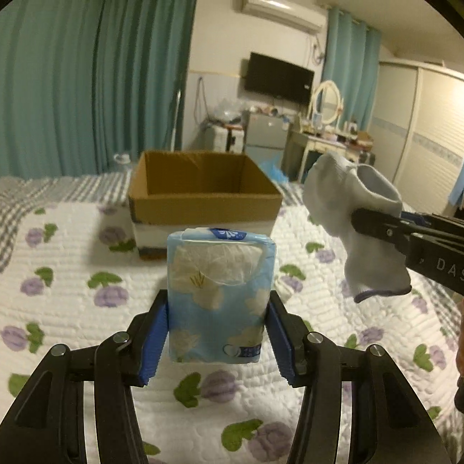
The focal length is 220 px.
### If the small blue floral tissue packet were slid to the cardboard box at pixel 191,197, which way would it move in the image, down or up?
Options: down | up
up

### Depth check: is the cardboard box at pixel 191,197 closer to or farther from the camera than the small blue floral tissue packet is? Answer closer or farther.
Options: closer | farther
farther

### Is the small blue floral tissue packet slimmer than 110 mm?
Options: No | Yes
Yes

